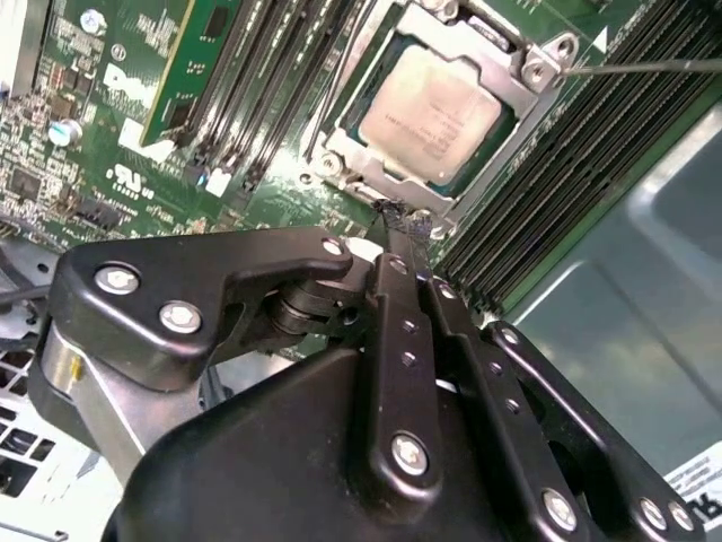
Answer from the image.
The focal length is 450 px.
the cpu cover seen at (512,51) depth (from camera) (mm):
160
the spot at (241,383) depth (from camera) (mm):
269
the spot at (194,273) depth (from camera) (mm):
81
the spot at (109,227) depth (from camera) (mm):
200
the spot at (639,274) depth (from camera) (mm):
167
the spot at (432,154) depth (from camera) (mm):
174
